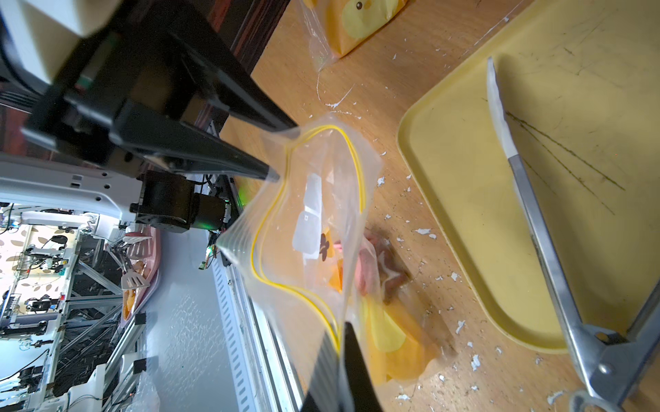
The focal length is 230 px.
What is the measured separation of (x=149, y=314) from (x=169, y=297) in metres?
0.145

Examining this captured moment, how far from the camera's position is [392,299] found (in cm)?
21.8

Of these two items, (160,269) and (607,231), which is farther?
(160,269)

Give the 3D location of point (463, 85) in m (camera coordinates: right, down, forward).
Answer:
(0.125, -0.107, 0.224)

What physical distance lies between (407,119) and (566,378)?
22.6 cm

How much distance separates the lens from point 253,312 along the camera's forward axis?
364 millimetres

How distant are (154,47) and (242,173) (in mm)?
69

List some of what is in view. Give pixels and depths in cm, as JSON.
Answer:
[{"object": "yellow chick packet", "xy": [361, 18], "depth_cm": 30.7}]

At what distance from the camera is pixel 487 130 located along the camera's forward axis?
0.203 meters

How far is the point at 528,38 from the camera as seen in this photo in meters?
0.196

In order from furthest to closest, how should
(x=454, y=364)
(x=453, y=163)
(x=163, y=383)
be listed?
(x=163, y=383) > (x=453, y=163) > (x=454, y=364)

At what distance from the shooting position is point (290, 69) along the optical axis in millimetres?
435

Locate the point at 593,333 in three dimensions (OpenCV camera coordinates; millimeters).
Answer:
(139, 65, 123)

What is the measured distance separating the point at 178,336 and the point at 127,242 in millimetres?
362

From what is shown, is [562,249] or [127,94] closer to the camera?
[127,94]

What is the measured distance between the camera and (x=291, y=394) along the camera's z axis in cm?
28.0

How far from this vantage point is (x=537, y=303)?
0.529 ft

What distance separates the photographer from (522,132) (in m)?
0.186
